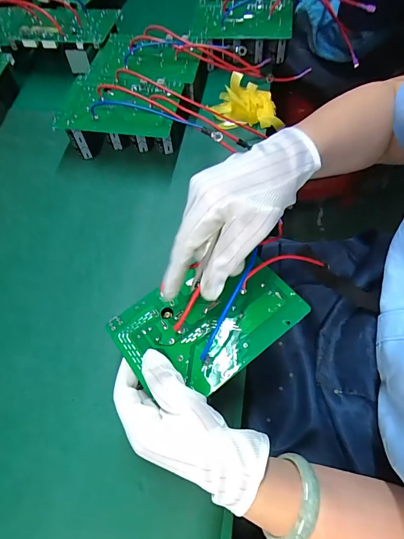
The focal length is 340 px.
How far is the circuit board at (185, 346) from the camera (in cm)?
31.3
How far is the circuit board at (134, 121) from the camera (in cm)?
50.0
